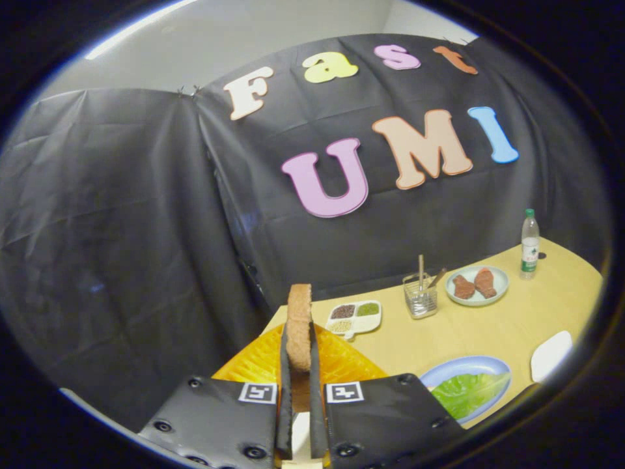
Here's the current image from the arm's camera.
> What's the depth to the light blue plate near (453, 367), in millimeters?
268
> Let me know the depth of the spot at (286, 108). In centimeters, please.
83
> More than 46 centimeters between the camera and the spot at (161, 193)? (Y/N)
Y
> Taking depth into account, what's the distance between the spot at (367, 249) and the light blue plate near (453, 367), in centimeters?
66
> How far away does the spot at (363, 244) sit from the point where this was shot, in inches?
35
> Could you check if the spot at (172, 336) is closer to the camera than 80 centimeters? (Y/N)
Y
